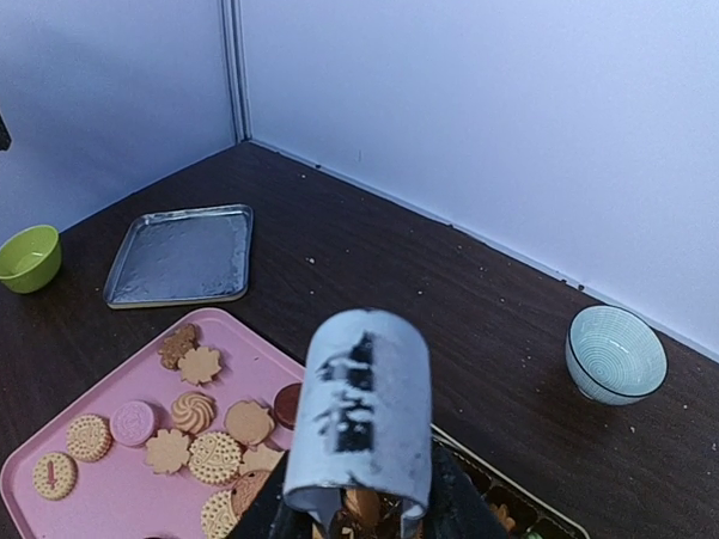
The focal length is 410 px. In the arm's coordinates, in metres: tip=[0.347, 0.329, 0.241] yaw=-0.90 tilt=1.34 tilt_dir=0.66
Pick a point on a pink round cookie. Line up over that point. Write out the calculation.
Pink round cookie: at (133, 422)
Spot straight below the gripper: below the picture
Error right in the picture ≈ -0.197 m
Error up in the picture ≈ 0.104 m
Picture right, in the arm's axes = (cos(yaw), sin(yaw)) = (cos(-0.90), sin(-0.90)) = (0.622, -0.783)
Picture up, in the arm's axes = (-sin(yaw), cos(yaw)) = (0.783, 0.622)
Move = error right × picture right + error up × picture up = -0.197 × (0.622, -0.783) + 0.104 × (0.783, 0.622) = (-0.041, 0.219) m
New position = tip + move = (0.347, 0.329) + (-0.041, 0.219) = (0.306, 0.548) m
Distance to move = √((-0.041)² + 0.219²) = 0.223 m
Lined up before the move (within 0.02 m)? 0.223 ≥ 0.02, so no
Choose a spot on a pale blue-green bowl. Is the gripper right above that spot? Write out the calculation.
Pale blue-green bowl: at (614, 354)
Spot straight below the gripper: below the picture
Error right in the picture ≈ 0.264 m
Error up in the picture ≈ 0.178 m
Picture right, in the arm's axes = (cos(yaw), sin(yaw)) = (cos(-0.90), sin(-0.90)) = (0.622, -0.783)
Picture up, in the arm's axes = (-sin(yaw), cos(yaw)) = (0.783, 0.622)
Move = error right × picture right + error up × picture up = 0.264 × (0.622, -0.783) + 0.178 × (0.783, 0.622) = (0.304, -0.096) m
New position = tip + move = (0.347, 0.329) + (0.304, -0.096) = (0.651, 0.233) m
Distance to move = √(0.304² + (-0.096)²) = 0.319 m
Lined up (within 0.02 m)? 0.319 ≥ 0.02, so no
